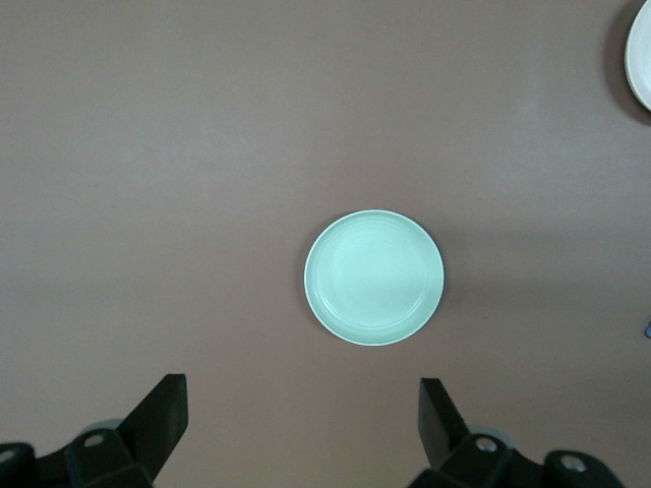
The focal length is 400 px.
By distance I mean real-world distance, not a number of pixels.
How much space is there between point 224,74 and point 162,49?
0.308 ft

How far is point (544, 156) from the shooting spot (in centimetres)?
56.4

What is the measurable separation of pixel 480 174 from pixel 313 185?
0.242 m

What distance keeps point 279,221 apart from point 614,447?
2.107ft

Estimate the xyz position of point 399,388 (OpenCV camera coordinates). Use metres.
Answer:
(0.111, 0.220, 0.616)

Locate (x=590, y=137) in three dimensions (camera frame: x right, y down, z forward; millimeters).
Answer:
(375, -159, 560)

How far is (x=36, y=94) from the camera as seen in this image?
0.562 metres

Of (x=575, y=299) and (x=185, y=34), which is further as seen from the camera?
(x=575, y=299)

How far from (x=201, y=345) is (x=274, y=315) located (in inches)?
4.87

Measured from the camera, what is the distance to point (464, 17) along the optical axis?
0.541 meters

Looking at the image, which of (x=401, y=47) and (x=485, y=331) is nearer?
(x=401, y=47)

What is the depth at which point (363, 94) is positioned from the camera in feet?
1.825

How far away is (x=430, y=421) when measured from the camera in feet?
0.434

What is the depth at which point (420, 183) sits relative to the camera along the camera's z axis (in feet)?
1.877

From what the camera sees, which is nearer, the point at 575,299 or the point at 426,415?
the point at 426,415

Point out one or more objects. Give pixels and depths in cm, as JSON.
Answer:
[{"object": "green plate", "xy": [375, 278], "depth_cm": 58.8}]

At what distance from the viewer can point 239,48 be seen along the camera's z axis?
55.0 centimetres

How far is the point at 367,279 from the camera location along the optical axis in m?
0.588
